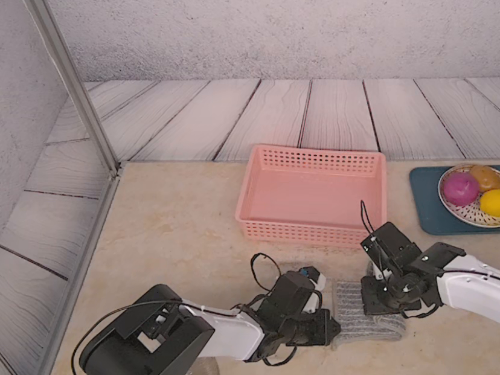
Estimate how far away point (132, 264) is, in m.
1.046
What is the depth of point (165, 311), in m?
0.548
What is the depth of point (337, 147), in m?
1.240
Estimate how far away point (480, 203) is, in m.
1.095
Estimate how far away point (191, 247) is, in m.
1.072
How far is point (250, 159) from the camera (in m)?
1.140
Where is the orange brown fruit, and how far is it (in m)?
(485, 177), 1.118 m
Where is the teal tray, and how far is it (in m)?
(424, 182), 1.177 m
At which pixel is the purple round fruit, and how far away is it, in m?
(458, 187), 1.089 m
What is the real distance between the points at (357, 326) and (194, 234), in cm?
44.5
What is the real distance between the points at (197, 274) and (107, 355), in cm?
54.2
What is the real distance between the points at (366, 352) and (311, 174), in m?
0.491
